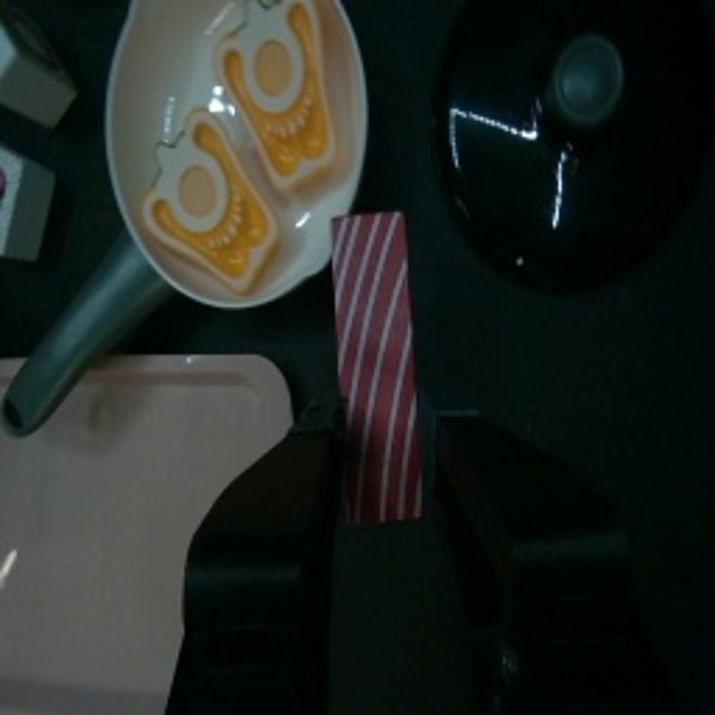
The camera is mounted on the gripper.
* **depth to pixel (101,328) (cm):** 19.3
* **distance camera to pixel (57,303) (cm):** 22.9
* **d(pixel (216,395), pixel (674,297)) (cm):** 20.5
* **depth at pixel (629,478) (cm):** 18.5
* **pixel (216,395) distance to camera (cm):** 21.2
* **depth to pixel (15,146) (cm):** 23.0
